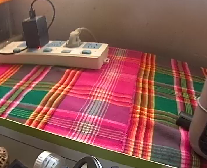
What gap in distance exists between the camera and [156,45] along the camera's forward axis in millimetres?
448

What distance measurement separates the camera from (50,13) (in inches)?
19.70

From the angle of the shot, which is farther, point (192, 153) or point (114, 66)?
point (114, 66)

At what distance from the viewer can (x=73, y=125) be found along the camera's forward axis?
0.689ft

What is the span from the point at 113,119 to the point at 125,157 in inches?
3.42

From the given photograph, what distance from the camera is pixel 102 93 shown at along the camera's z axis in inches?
10.48

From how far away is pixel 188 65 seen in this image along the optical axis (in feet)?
1.23

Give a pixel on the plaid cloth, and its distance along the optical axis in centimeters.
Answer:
(88, 100), 25.3 centimeters

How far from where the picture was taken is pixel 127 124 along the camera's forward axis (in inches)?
8.48

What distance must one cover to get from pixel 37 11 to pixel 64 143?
48.6cm

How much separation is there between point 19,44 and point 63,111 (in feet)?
0.88

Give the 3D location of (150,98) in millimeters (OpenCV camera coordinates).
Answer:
(71, 20, 265)

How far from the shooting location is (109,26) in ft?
1.54

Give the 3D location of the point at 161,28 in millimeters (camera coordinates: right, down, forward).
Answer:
(145, -147, 426)

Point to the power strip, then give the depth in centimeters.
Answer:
(53, 54), 33.6 centimeters

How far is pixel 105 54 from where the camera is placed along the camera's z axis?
355mm

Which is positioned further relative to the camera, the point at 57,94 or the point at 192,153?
the point at 57,94

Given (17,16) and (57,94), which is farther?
(17,16)

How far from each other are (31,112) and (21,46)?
0.722 ft
